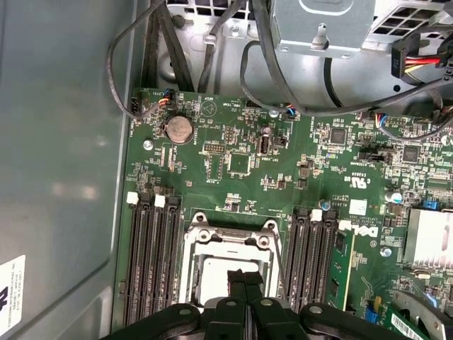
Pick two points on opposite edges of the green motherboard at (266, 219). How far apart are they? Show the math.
Physical size ≈ 22.7 cm
Edge pixels: (121, 209), (408, 229)
Size in pixels = √((408 - 121)² + (229 - 209)²) = 288 px
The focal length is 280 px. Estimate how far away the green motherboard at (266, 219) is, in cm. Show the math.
Depth = focal length · physical size / size in pixels = 280 · 22.7 / 288 = 22.1 cm
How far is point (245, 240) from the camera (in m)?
0.22
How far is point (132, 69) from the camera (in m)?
0.22
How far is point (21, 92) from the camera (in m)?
0.11
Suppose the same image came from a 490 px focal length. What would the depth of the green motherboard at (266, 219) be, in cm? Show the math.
Depth = focal length · physical size / size in pixels = 490 · 22.7 / 288 = 38.6 cm
